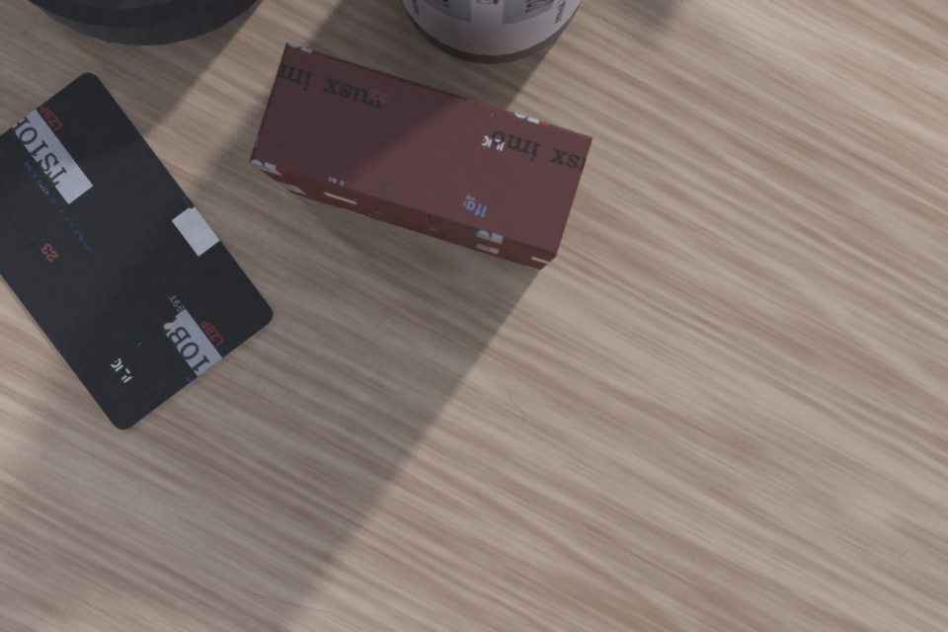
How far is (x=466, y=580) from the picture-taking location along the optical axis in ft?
1.47

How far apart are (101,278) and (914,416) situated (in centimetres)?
22.8

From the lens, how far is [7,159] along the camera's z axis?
1.471 ft

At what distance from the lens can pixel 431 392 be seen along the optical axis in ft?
1.47

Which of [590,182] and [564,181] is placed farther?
[590,182]

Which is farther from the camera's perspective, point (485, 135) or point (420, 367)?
point (420, 367)

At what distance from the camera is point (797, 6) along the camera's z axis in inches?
17.69

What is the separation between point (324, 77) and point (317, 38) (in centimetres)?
9.1

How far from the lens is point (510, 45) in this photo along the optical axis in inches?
16.62

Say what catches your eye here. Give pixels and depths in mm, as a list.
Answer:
- card [116,255]: 448 mm

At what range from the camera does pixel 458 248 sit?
1.473 feet

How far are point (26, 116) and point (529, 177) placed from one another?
16.4 cm

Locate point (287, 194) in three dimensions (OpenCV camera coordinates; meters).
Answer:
(-0.051, -0.034, 0.449)

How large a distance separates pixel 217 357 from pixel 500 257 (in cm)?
8.3

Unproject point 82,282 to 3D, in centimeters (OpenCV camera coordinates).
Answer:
(-10.8, -0.9, 44.8)

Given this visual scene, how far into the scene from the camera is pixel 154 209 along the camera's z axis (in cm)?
44.8

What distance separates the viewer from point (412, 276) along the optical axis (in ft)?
1.47
